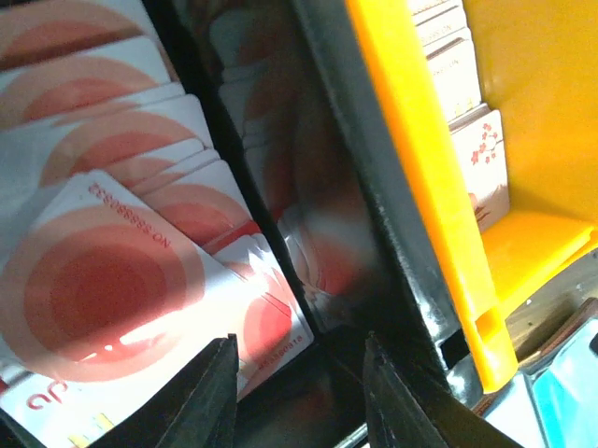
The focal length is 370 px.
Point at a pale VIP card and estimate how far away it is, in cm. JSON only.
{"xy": [86, 78], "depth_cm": 10.1}
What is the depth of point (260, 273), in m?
0.128
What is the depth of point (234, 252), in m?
0.123
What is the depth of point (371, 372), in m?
0.091
